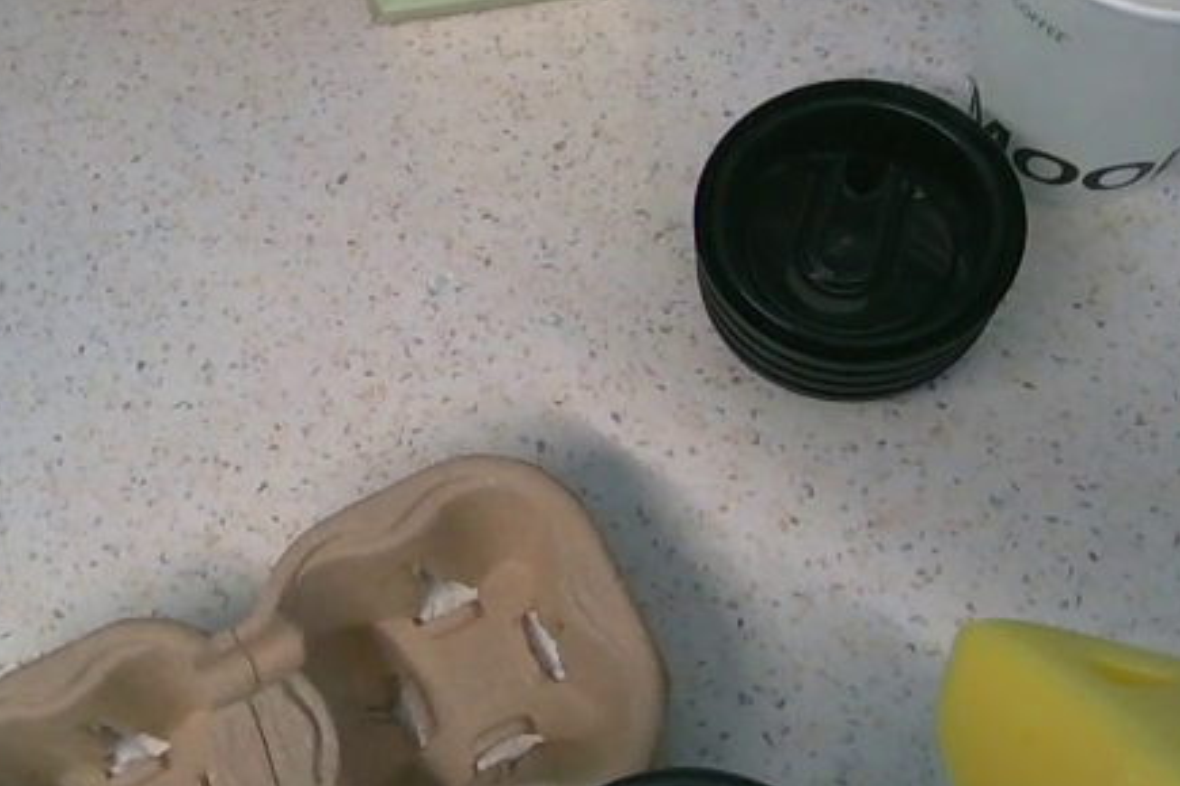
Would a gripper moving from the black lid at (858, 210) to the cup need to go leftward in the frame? no
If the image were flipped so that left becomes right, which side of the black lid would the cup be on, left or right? left
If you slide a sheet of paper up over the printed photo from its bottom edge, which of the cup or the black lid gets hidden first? the black lid
